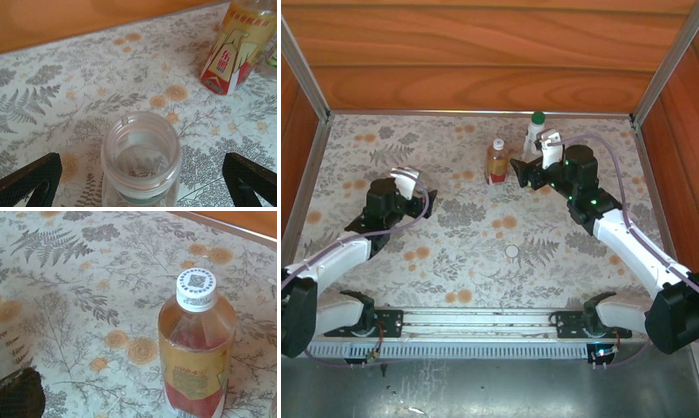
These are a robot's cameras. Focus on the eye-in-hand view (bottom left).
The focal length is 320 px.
(1) The white cap seen at [196, 289], left or right of the fingertips, and how much in millimetres? Format: JSON Use signs: + is left.
Solution: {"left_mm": -8}
(2) I want to know the distance between the gripper fingertips and the amber bottle seen at [196, 360]. Answer in millimetres. Format: JSON
Solution: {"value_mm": 158}
(3) How far is the white cap seen at [196, 289] from where the picture was taken in millimetres? Format: JSON
Solution: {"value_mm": 227}
